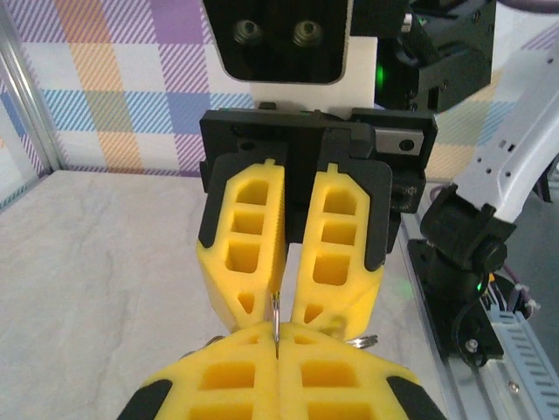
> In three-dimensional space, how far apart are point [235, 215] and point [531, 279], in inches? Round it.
21 in
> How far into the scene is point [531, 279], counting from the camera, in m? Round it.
0.48 m
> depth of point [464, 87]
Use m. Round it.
0.21 m
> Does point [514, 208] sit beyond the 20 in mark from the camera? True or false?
false
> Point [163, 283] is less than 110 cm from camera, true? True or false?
true
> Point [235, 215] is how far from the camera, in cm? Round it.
11 cm
